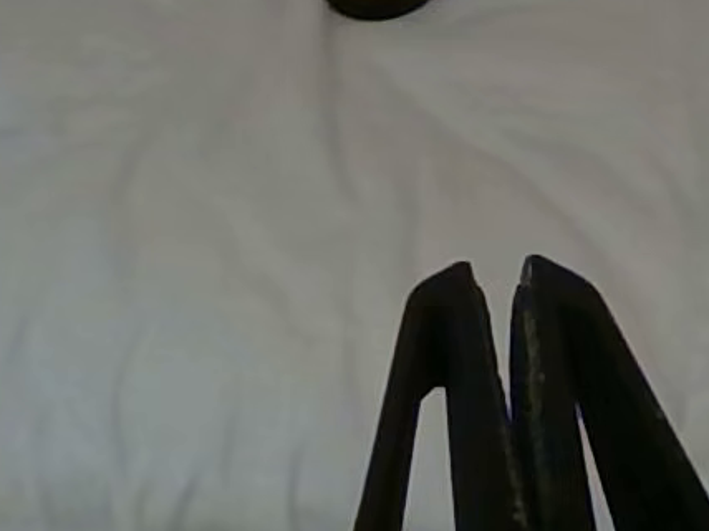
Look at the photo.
What is the distance between the spot at pixel x=245, y=5 and the spot at pixel x=545, y=106, measured point to point?
A. 16 cm
B. 25 cm
A.
what depth is the spot at pixel x=545, y=106 at
A. 26 cm
B. 42 cm
B.
Compute the depth of the spot at pixel x=525, y=139 in camera coordinates.
A. 58 cm
B. 41 cm
B.
How far away does the spot at pixel x=217, y=358 sit from the point where this was shot?
A. 34 cm
B. 49 cm
A.
